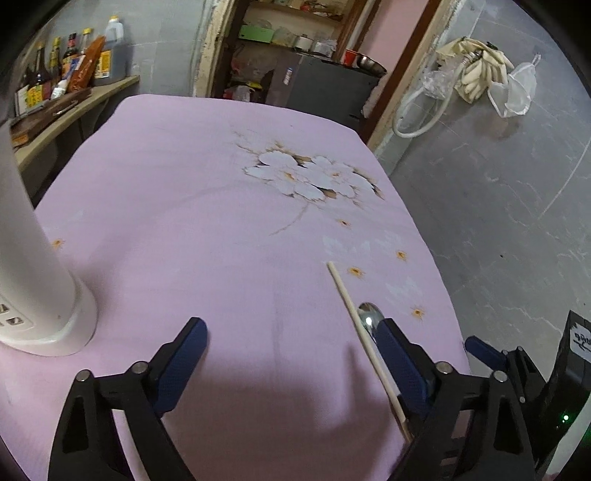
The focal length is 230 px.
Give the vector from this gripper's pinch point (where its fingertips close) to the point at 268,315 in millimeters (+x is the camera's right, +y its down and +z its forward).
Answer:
(-15, 2, 13)

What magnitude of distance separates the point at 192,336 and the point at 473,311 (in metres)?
0.725

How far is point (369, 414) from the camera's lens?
0.392 ft

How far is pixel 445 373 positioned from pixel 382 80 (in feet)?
4.305

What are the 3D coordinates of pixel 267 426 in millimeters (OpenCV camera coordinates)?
(-13, 94, 102)

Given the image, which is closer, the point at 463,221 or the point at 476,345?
the point at 476,345

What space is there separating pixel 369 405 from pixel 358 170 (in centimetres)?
30.5

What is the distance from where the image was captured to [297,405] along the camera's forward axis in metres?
0.114

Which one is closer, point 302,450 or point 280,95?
point 302,450

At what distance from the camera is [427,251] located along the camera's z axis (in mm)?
251

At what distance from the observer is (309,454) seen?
0.315ft

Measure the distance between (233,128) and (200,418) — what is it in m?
0.342

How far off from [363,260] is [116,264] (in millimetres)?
204

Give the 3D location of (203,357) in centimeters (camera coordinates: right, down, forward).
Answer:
(-5.1, 5.7, 11.5)

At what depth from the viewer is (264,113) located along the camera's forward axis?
13.53 inches

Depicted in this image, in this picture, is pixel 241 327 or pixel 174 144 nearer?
pixel 241 327

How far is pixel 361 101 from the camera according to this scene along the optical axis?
37.76 inches

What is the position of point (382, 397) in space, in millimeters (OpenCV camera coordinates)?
(63, 97, 129)

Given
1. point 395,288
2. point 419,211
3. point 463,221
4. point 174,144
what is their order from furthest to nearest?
point 419,211 > point 463,221 > point 174,144 > point 395,288

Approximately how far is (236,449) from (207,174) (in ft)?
0.767

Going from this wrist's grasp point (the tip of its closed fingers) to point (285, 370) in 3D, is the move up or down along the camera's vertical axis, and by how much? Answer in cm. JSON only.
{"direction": "down", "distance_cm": 3.2}

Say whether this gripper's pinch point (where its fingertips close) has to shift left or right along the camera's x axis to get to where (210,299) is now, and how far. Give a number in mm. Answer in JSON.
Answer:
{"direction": "left", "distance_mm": 52}

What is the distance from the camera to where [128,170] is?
7.18 inches

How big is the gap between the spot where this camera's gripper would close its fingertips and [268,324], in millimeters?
19

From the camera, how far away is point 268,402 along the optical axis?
110 mm

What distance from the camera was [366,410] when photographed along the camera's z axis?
0.121 meters

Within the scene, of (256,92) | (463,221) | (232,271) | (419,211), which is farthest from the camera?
(256,92)
